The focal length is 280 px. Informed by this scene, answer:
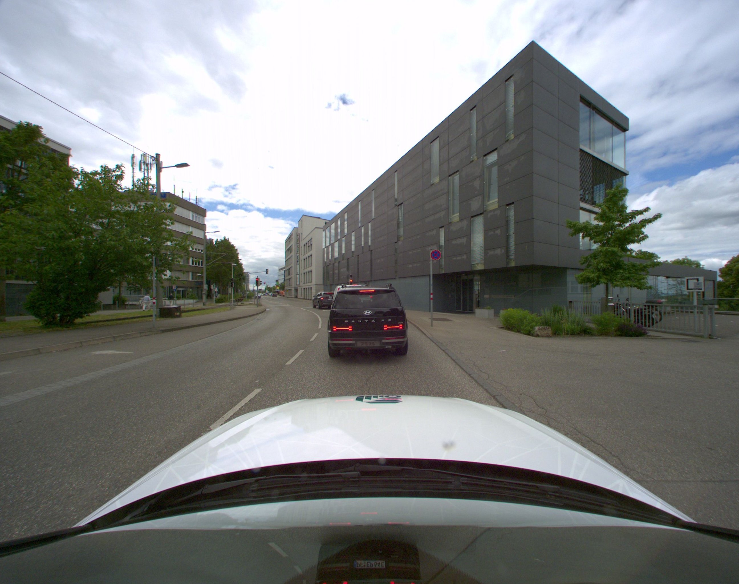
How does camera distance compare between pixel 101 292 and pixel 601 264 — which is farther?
pixel 101 292

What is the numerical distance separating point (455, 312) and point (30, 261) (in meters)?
20.2

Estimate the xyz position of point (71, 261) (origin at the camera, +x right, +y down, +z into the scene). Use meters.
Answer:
(-10.61, -1.00, 9.68)

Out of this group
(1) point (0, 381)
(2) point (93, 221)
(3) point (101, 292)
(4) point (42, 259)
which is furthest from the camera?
(3) point (101, 292)

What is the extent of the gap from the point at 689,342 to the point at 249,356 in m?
12.6

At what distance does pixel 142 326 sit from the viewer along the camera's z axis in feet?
40.0

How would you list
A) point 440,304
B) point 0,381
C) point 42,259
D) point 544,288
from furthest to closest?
1. point 440,304
2. point 544,288
3. point 42,259
4. point 0,381

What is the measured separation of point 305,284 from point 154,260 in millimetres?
54062

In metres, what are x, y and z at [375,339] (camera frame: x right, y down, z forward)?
(0.03, 1.05, 5.94)

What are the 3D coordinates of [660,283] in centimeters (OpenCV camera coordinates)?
(2269, -53, 2194)

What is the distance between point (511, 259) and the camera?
1419 cm

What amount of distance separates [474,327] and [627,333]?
16.3 ft

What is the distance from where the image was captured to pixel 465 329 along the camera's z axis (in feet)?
33.6

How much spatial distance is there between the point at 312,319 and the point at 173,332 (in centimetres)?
652

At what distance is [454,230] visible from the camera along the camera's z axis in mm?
17988

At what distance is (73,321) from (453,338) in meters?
15.1

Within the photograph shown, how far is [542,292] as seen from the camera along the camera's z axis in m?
16.0

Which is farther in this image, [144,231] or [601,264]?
[144,231]

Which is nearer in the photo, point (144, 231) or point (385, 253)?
point (144, 231)

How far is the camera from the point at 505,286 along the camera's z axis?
1796cm

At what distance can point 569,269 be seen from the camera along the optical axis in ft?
49.0

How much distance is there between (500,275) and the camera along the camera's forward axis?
18290mm

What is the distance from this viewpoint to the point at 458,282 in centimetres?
2189
